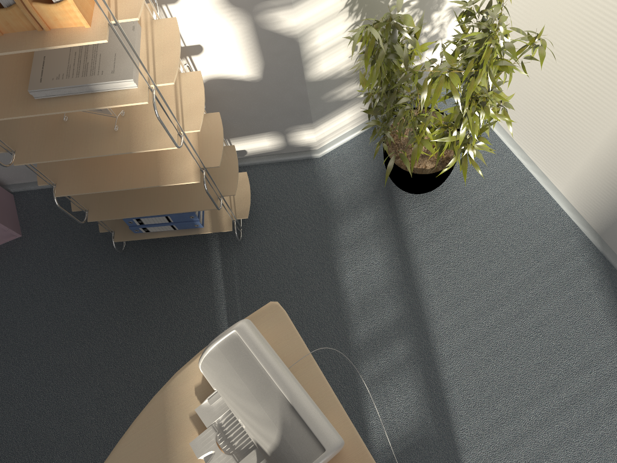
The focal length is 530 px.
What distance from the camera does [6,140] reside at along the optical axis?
1.78m

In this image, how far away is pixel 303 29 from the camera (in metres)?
1.87

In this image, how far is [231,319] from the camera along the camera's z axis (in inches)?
94.1

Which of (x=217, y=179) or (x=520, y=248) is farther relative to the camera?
(x=520, y=248)

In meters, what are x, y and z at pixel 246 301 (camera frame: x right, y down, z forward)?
(-0.28, 0.31, 2.41)

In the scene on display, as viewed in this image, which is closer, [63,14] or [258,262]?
[63,14]

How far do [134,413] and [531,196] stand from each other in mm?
2010

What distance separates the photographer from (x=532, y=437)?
2.10 m

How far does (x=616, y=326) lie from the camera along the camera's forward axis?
2.21 meters

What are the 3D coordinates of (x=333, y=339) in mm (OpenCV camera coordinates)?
(108, 468, 2312)

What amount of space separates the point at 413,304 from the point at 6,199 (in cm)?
203

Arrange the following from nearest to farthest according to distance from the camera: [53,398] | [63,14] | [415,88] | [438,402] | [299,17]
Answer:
[63,14], [299,17], [415,88], [438,402], [53,398]

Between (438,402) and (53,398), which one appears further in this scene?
(53,398)

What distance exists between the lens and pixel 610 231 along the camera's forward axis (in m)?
2.25

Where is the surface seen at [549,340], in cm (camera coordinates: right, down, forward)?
(100, 45, 222)

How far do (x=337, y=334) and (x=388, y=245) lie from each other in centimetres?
47

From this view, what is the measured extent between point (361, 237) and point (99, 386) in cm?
133

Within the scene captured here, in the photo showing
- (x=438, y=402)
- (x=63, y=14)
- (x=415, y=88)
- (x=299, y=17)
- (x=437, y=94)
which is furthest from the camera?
(x=438, y=402)

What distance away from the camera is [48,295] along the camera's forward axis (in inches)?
99.3

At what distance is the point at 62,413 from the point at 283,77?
171 cm

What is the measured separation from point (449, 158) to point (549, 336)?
847mm

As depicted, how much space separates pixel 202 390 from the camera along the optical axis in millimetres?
1572

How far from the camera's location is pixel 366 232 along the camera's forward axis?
2471mm
